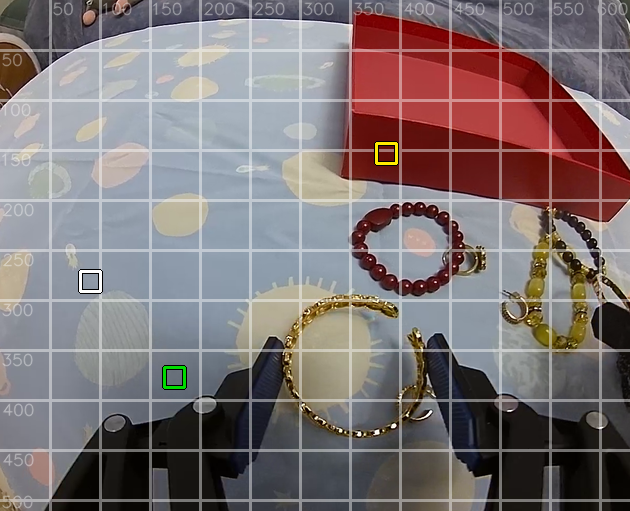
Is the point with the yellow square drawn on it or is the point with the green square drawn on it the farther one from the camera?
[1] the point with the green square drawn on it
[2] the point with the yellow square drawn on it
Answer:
2
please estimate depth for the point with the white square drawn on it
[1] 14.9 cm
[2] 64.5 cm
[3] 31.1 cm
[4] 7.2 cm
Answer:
1
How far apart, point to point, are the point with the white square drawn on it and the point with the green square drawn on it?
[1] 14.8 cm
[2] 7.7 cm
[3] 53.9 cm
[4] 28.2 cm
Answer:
2
